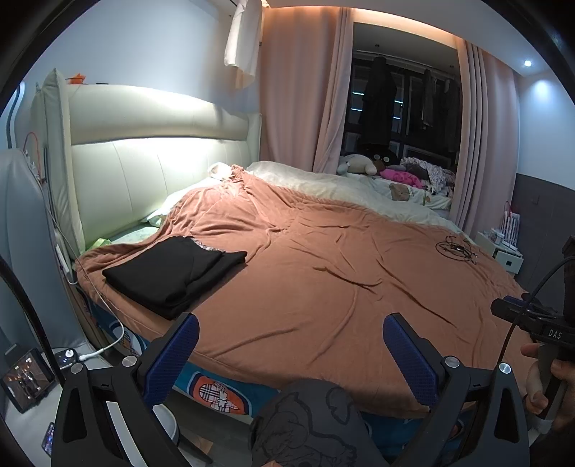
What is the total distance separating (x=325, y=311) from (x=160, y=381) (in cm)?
43.4

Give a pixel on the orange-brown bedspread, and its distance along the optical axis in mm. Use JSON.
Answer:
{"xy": [323, 280], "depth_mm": 594}

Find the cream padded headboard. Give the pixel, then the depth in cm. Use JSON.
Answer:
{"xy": [144, 158], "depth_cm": 74.5}

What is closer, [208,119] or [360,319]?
[360,319]

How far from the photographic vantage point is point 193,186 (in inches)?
38.12

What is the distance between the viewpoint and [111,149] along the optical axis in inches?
23.00

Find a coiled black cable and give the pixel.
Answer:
(455, 247)

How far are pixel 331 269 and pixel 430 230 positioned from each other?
2.634 ft

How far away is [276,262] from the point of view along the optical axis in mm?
658

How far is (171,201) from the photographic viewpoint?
846 mm

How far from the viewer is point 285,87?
4.898 feet

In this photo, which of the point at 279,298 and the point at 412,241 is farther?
the point at 412,241

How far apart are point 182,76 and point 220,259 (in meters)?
1.12

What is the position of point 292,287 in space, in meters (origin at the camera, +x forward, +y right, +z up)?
(0.540, 0.012, -0.095)

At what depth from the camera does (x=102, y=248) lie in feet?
1.68

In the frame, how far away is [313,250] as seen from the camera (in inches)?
30.14

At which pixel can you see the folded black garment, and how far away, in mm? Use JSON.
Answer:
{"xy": [173, 274], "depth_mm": 474}

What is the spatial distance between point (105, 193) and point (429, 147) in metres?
2.95

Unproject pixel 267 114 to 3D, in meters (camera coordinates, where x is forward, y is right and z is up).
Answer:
(1.613, -0.172, 1.143)

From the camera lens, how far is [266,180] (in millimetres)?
1279

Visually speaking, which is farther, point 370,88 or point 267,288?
point 370,88
